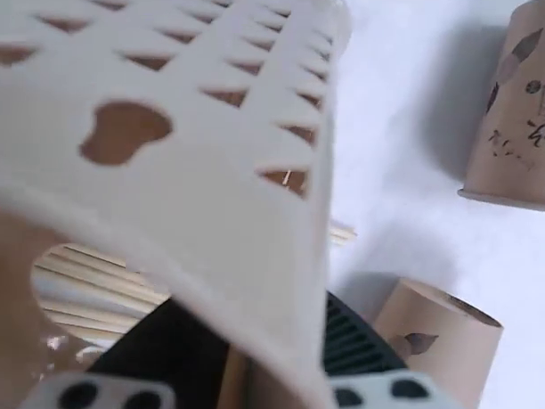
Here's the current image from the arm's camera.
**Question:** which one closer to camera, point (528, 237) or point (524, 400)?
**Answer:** point (528, 237)

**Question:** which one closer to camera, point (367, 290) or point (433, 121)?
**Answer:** point (433, 121)

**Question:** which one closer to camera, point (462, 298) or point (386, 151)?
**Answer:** point (386, 151)

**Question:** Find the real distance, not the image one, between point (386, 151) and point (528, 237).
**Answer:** approx. 11.3 centimeters

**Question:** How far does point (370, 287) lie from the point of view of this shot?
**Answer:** approx. 27.2 centimeters

